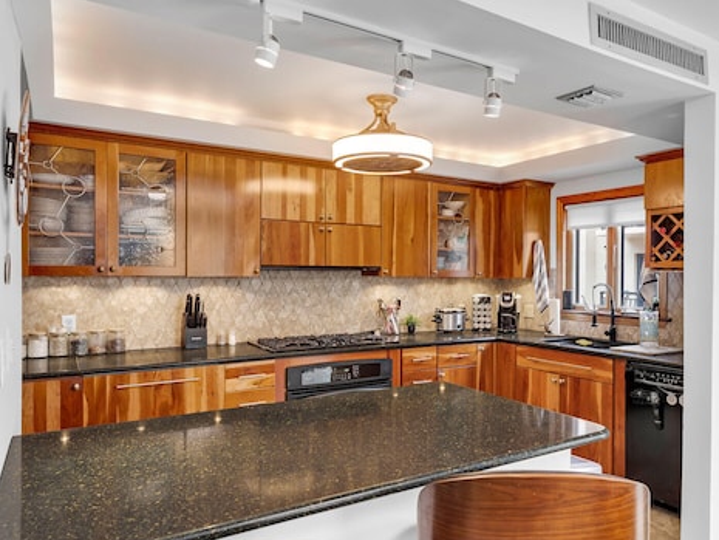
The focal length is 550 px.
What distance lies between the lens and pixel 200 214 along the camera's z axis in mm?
3690

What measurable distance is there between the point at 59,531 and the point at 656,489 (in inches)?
129

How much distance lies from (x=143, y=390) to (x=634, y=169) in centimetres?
377

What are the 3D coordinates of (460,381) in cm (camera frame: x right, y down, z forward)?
(79, 87, 426)

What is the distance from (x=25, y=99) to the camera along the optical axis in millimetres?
2014

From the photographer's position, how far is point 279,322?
4.22m

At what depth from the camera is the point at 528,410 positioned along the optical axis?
1.93 meters

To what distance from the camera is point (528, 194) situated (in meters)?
4.72

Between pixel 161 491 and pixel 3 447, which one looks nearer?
pixel 161 491

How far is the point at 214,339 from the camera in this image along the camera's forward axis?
3.98 m

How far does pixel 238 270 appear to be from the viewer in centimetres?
380

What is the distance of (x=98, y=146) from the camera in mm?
3429

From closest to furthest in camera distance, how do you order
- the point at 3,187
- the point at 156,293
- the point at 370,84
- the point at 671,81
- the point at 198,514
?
the point at 198,514 → the point at 3,187 → the point at 671,81 → the point at 370,84 → the point at 156,293

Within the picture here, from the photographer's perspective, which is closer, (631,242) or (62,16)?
(62,16)

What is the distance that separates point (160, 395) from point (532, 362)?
257 centimetres

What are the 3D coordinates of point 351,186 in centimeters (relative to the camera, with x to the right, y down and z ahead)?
(-5, -63, 424)

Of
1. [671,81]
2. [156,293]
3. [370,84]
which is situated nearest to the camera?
[671,81]

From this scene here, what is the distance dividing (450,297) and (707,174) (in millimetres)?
2821

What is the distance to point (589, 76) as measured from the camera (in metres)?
2.15

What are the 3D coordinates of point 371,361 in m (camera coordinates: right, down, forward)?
(0.09, 0.64, 3.87)

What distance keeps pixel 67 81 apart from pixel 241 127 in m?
0.99

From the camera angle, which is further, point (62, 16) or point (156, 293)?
point (156, 293)

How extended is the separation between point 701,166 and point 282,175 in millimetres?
2612
